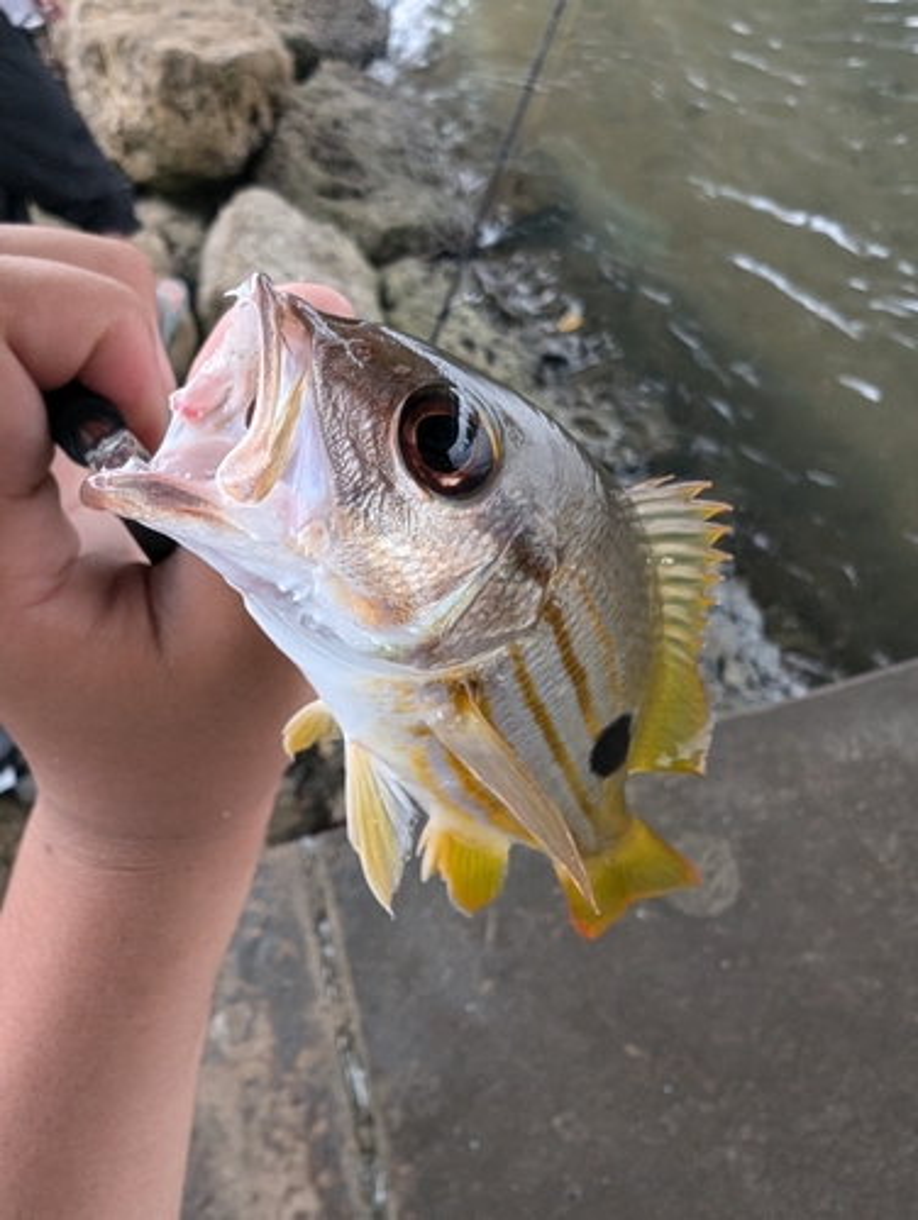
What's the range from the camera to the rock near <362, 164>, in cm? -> 228.3
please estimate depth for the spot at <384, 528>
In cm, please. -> 56.2
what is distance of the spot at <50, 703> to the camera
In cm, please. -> 66.6
